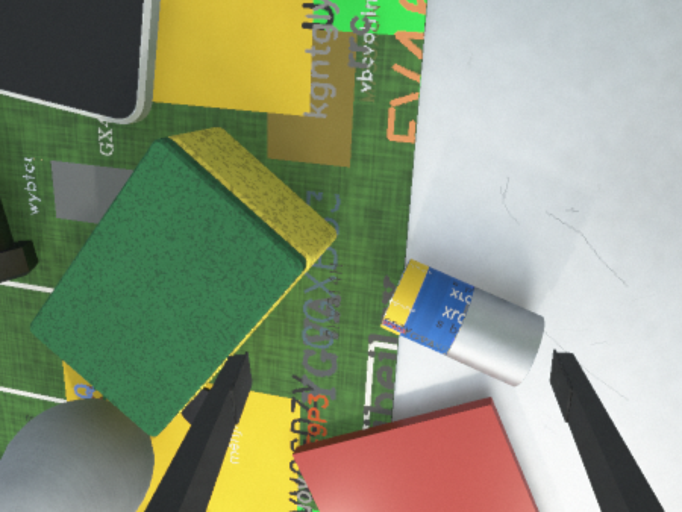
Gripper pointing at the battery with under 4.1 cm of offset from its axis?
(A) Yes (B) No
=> (A) Yes
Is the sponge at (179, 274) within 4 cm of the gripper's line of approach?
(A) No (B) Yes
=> (A) No
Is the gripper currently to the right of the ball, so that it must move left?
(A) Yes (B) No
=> (A) Yes
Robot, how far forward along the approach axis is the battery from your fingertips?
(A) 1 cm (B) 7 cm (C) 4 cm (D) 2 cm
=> (C) 4 cm
